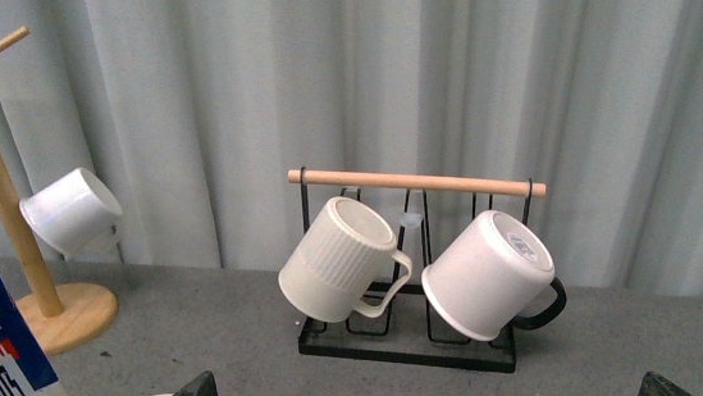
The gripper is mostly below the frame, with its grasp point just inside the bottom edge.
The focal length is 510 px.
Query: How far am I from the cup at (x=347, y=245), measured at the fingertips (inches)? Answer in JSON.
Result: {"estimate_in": 14}
